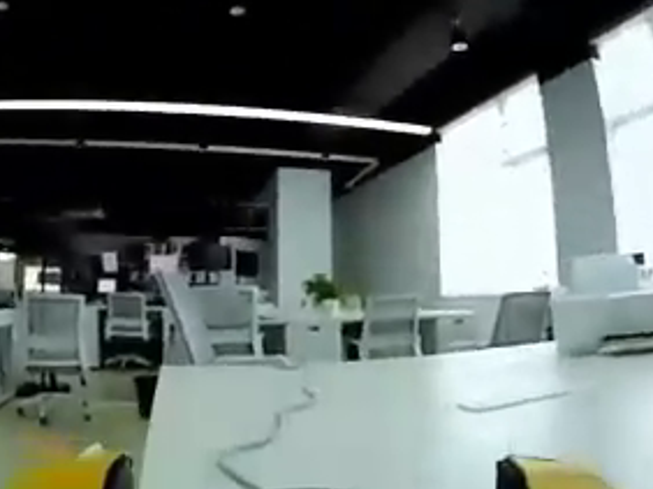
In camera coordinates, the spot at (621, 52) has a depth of 106.7 in.
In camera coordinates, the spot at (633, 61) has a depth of 103.2 in.
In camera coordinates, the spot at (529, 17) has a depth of 114.2 in.
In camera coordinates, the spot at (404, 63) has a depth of 144.9 in.
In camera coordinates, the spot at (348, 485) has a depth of 16.0 in.
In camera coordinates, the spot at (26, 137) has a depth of 177.4 in.
